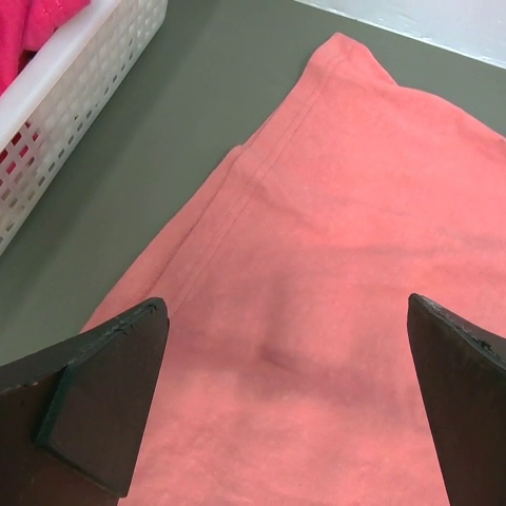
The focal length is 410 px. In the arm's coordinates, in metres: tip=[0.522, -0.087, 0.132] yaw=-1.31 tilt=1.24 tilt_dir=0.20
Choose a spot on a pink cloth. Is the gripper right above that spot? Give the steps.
Pink cloth: pixel (372, 194)
Where the gripper would land: (261, 346)
Gap right in the image ≈ 0.074 m
Gap up in the image ≈ 0.103 m
Image right, in the arm's axes = (cos(yaw), sin(yaw)) = (cos(-1.31), sin(-1.31)) = (0.258, -0.966)
Image up, in the arm's axes = (-sin(yaw), cos(yaw)) = (0.966, 0.258)
Move = gap right · image right + gap up · image up = 0.074 · (0.258, -0.966) + 0.103 · (0.966, 0.258) = (0.119, -0.045) m
New position = tip + move = (0.522, -0.087) + (0.119, -0.045) = (0.641, -0.132) m
Length of the move = √(0.119² + (-0.045)²) = 0.127 m
Lined up (within 0.02 m)? 0.127 ≥ 0.02, so no
